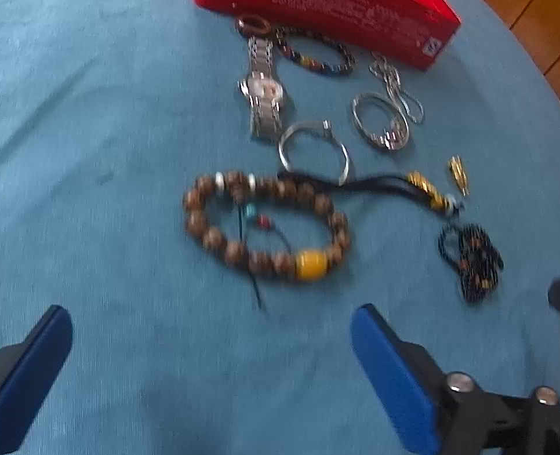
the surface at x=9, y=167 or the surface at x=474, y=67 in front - The surface at x=9, y=167
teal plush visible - N
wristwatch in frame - Y
